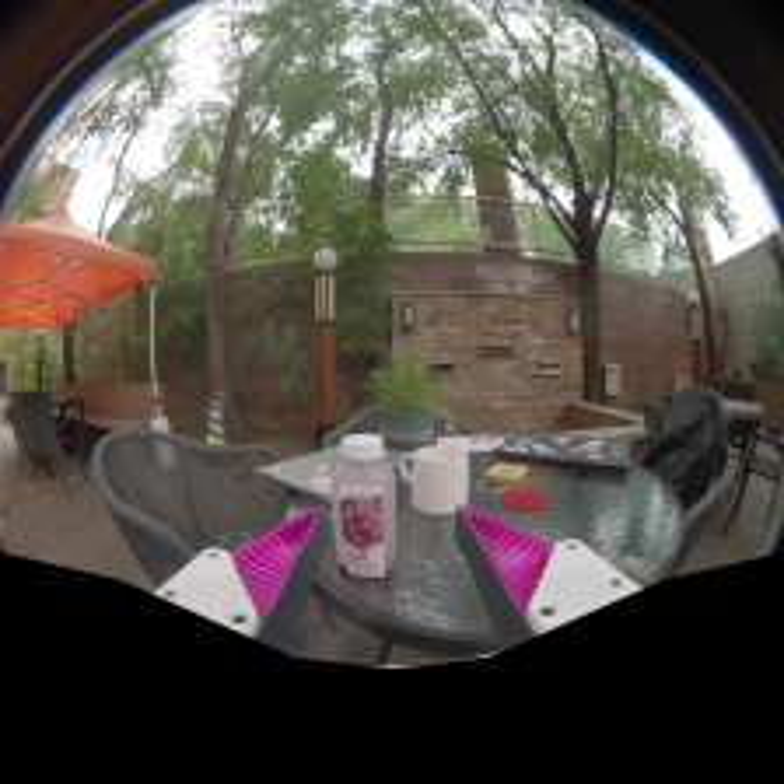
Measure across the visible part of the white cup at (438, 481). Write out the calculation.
Real size ≈ 10.5 cm
Opposite edges: (407, 481), (467, 481)
Size in pixels = 467 − 407 = 60 px
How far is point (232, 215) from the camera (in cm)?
294.9
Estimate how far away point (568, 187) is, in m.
3.012
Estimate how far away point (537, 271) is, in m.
3.429
